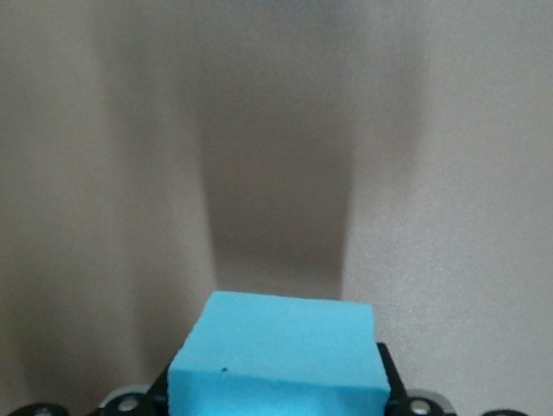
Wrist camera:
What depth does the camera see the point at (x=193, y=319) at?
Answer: 24.6 cm
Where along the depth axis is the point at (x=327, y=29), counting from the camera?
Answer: 19.7 cm
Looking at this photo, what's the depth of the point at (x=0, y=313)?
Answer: 26.5 cm
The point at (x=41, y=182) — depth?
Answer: 23.9 cm
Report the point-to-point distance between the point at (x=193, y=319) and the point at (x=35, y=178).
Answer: 10.8 cm
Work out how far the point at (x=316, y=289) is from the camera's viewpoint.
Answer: 23.0 cm
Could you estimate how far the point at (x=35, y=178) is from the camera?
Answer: 23.9 cm
